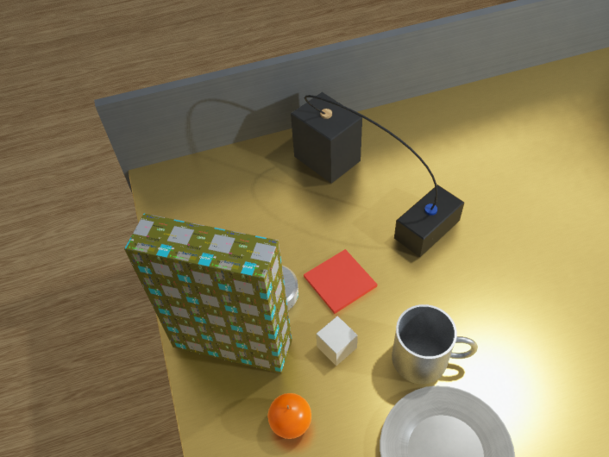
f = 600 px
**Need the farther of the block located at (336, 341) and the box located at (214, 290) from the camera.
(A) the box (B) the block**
(B) the block

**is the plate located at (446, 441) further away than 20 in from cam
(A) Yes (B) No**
(A) Yes

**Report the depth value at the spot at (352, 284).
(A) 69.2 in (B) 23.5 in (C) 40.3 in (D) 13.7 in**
(C) 40.3 in

